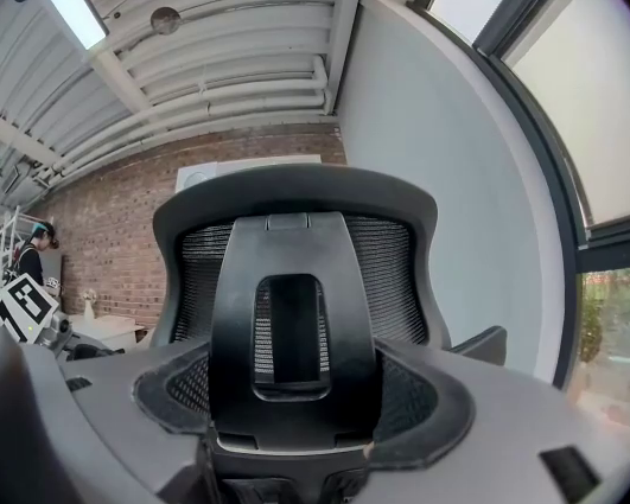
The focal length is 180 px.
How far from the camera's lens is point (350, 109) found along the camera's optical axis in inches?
49.14

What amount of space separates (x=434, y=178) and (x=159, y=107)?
2.031 meters

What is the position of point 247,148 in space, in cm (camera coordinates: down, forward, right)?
(-96.3, 145.1, -60.9)

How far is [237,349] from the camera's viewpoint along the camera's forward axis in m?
0.076

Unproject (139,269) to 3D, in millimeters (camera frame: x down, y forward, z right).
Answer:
(171, 1176, -1566)

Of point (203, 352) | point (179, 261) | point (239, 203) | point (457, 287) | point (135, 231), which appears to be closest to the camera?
point (203, 352)

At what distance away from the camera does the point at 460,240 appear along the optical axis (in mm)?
524

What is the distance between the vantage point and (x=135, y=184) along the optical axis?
1.259 metres

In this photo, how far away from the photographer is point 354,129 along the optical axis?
4.165 feet

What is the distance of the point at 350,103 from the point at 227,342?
1.742m

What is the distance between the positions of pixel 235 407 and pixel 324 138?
1.903 metres

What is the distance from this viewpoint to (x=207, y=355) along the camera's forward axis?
0.075 metres

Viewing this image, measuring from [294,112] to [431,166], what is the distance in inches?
53.69

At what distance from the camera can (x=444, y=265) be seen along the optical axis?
1.991 ft

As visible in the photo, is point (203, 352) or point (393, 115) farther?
point (393, 115)

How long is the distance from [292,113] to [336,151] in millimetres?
537

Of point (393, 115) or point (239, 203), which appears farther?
point (393, 115)

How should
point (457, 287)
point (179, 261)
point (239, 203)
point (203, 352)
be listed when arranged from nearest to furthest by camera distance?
point (203, 352)
point (239, 203)
point (179, 261)
point (457, 287)

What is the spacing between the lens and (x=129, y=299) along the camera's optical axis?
44.16 inches

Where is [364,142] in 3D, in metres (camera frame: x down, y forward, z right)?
(-0.757, 1.135, 0.362)

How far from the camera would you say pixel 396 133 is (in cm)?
77.2

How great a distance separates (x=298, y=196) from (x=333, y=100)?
1987mm
